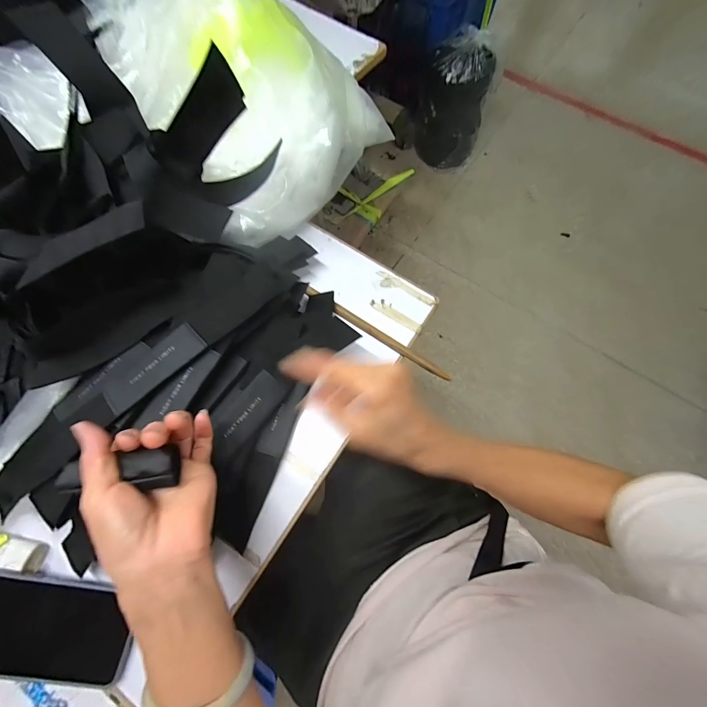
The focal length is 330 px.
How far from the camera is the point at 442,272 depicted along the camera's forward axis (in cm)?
126.9

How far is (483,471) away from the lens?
27.9cm

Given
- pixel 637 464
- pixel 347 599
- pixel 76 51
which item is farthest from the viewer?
pixel 637 464

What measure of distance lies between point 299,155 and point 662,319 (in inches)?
65.34

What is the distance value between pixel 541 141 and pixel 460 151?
0.497 metres

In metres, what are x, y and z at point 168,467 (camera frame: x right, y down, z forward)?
(-0.135, 0.084, 0.239)

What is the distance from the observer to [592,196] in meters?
1.515

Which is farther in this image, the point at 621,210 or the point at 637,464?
the point at 621,210

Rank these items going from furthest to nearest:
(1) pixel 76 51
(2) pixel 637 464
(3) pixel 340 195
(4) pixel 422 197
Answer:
(4) pixel 422 197, (3) pixel 340 195, (2) pixel 637 464, (1) pixel 76 51

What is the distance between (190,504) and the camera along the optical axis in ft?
0.774

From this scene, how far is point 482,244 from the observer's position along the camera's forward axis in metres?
1.446

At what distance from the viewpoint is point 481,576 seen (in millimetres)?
318

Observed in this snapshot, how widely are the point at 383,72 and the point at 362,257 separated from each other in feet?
5.035

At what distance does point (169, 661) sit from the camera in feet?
0.681

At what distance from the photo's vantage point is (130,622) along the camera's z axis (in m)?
0.203

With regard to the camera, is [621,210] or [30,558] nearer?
[30,558]

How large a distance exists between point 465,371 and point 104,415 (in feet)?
3.642

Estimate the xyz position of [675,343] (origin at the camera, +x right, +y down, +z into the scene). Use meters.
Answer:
(1.304, -0.040, 1.323)

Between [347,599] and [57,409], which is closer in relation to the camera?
[57,409]

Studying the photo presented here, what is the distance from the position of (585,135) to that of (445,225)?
0.830 meters

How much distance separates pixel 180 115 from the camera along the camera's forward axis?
0.313 m

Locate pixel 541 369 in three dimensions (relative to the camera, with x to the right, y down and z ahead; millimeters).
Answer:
(682, 59, 1187)

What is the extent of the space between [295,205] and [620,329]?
160.4 centimetres
